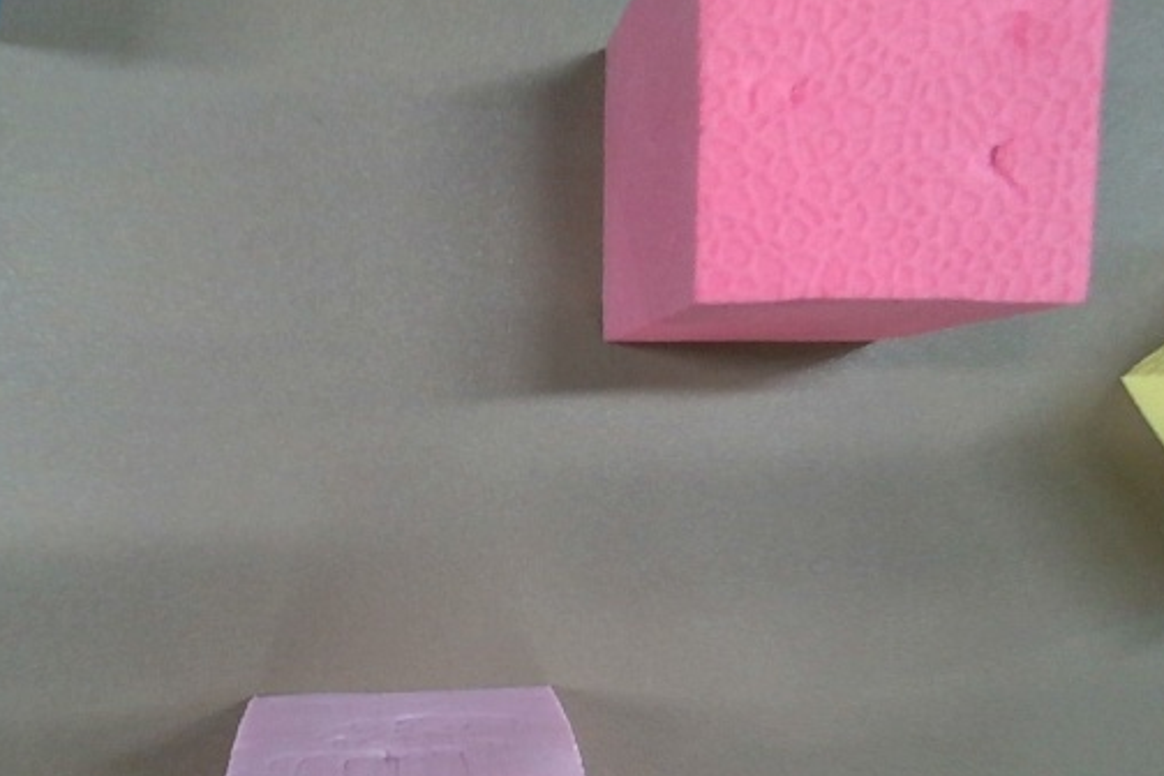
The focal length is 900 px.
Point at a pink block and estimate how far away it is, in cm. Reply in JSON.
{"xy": [853, 146], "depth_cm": 12.4}
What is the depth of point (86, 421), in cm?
17.9
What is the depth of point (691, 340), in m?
0.18
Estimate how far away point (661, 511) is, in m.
0.19
